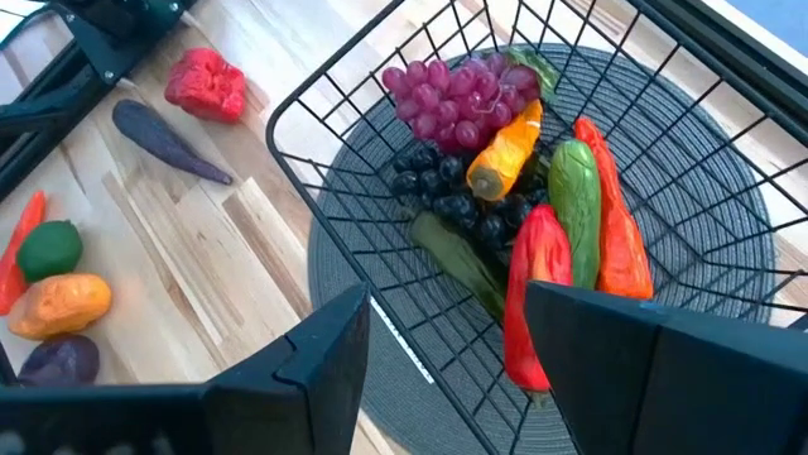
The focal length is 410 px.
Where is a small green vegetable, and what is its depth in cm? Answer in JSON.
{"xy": [573, 183], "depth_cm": 28.0}
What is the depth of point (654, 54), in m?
0.34
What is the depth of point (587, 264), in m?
0.28
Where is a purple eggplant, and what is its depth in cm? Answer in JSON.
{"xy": [142, 125], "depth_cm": 43.0}
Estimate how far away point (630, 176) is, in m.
0.33
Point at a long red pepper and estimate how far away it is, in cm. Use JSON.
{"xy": [13, 279], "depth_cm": 41.7}
